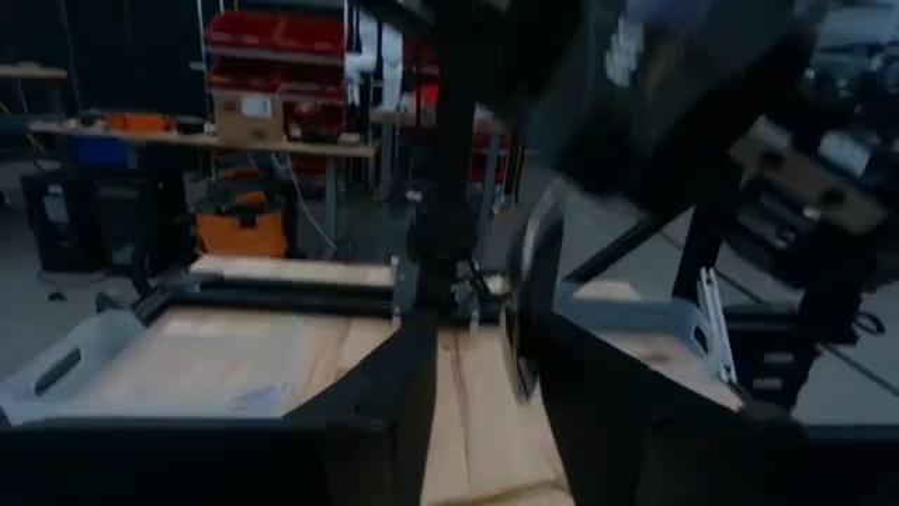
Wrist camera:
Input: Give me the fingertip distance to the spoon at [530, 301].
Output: 0.6 inches
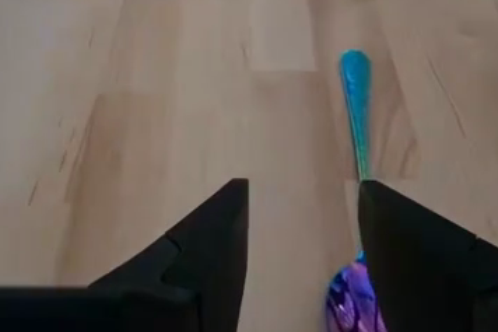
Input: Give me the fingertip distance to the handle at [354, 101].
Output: 6.8 inches
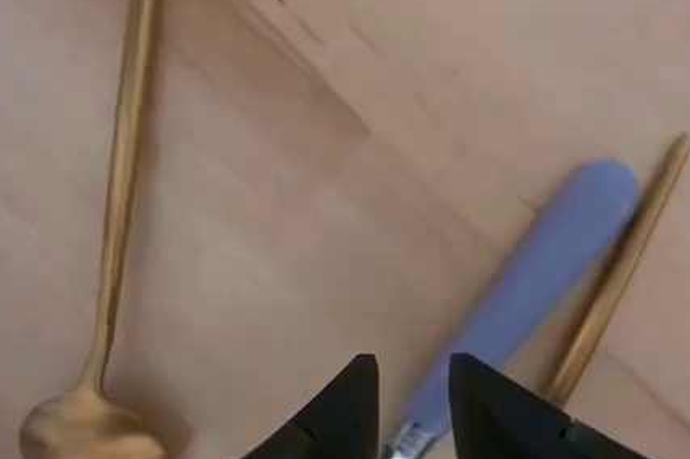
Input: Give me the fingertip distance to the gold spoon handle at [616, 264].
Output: 2.6 inches
